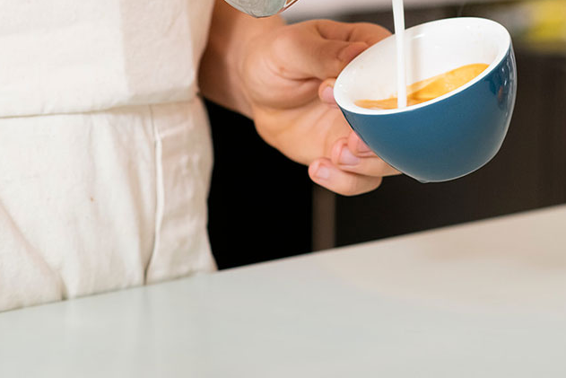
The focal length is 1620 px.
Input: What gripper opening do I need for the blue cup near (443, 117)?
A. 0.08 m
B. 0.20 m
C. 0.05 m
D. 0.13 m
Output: A
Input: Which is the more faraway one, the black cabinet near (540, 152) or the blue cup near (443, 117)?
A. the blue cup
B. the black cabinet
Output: B
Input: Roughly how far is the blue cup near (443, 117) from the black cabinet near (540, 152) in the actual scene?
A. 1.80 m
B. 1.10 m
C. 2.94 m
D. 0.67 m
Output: B
